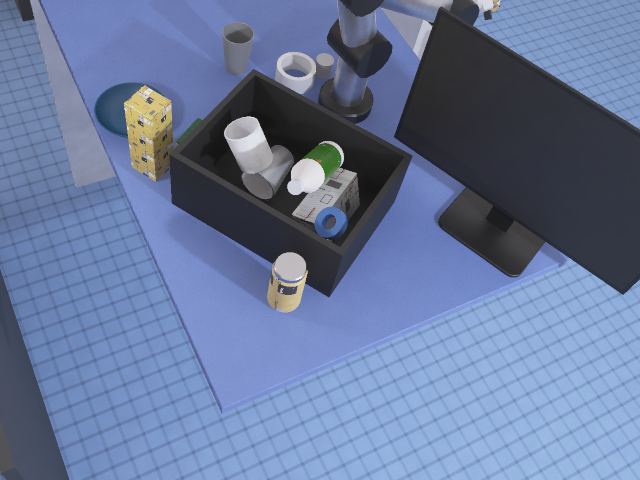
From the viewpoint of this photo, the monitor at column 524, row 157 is 1.44 m away.
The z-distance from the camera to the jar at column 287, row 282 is 1.35 m.
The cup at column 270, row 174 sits 1.54 m from the camera.
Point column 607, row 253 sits 1.46 m from the camera.
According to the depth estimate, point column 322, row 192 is 1.50 m from the camera.
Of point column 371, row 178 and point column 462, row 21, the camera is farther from point column 371, row 178.
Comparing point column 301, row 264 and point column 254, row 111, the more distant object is point column 254, row 111.
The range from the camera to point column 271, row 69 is 1.82 m.
